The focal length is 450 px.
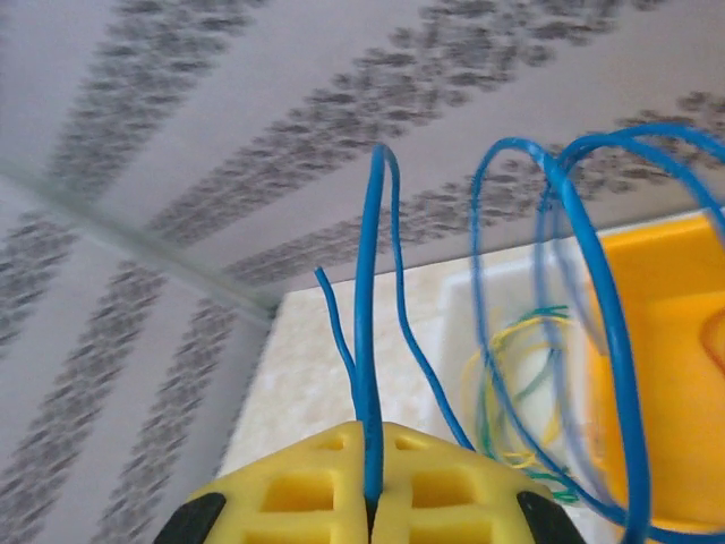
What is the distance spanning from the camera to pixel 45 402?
1.912 ft

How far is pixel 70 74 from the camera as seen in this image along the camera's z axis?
0.395 meters

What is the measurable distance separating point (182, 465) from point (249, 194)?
1.491ft

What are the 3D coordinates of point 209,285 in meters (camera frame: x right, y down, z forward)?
(-0.257, 0.014, 0.743)

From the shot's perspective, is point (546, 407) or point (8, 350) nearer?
point (546, 407)

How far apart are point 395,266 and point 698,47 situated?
336mm

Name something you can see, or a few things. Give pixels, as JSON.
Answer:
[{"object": "blue cable", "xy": [365, 341]}]

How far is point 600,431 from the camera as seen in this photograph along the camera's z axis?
0.768 ft

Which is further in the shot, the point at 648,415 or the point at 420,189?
the point at 420,189

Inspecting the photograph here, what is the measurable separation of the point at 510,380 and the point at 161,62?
1.252 ft

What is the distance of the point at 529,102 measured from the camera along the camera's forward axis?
295 mm

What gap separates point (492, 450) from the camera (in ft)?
1.108

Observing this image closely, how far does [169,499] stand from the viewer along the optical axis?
26.22 inches

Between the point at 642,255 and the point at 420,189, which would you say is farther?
the point at 420,189

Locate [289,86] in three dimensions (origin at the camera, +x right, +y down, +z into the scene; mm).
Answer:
(-56, -146, 341)

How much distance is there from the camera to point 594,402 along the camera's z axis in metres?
0.242

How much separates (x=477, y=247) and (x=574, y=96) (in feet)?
0.654

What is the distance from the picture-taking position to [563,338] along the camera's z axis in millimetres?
349
